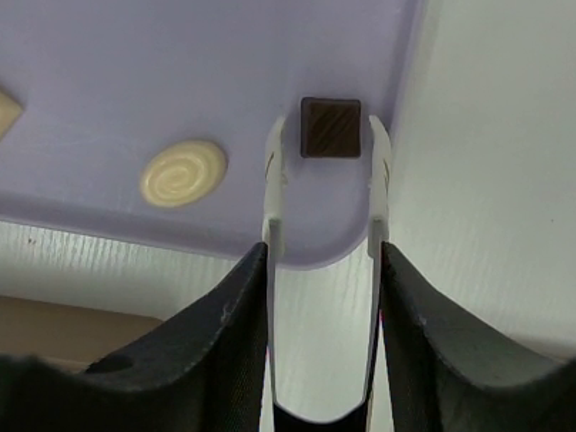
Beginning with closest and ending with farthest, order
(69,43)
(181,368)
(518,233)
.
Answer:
1. (181,368)
2. (69,43)
3. (518,233)

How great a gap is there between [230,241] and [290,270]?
0.031 meters

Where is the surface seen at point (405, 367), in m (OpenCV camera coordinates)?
(0.021, 0.026, 0.098)

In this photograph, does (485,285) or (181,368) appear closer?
(181,368)

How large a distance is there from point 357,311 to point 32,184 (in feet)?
0.522

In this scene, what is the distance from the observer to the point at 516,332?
27.5 cm

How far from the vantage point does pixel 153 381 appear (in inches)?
2.64

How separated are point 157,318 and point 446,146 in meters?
0.158

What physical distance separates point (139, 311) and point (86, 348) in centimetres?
3.9

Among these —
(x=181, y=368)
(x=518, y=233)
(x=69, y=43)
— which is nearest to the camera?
(x=181, y=368)

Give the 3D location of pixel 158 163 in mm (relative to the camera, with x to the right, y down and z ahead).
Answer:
(-55, -23, 243)

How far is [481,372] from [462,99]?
0.205 m

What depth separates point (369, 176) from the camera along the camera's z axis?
25.4 centimetres

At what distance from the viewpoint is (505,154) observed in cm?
25.6

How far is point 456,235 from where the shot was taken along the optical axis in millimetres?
264

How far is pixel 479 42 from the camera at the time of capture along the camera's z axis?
0.804ft

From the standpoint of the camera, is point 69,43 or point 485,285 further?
point 485,285

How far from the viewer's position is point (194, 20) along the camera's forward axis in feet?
0.789

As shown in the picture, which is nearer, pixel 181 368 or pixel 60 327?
pixel 181 368

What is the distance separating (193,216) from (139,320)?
0.178 feet

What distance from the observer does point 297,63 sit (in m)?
0.245

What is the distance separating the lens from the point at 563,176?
0.259 m

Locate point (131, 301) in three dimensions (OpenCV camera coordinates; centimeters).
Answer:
(-7.2, 3.9, 26.8)
